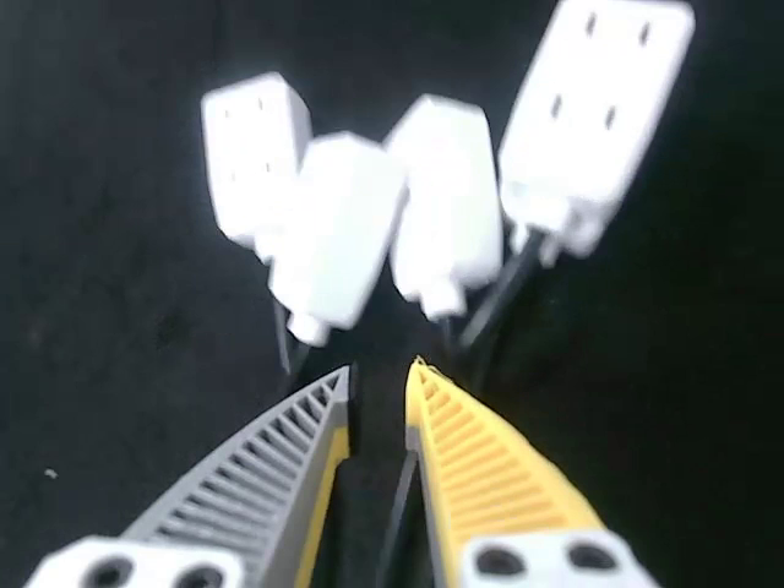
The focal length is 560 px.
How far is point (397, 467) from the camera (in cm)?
15.3
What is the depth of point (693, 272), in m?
0.147
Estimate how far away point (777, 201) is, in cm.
14.7
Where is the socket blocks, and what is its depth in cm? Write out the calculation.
Pixel: (446, 203)
Endpoints: (440, 97), (449, 315)
Apparent size = √((449 − 440)² + (315 − 97)²) = 218 px
Real size ≈ 5.8 cm
Distance = focal length × real size / apparent size = 560 × 5.8 / 218 = 14.9 cm
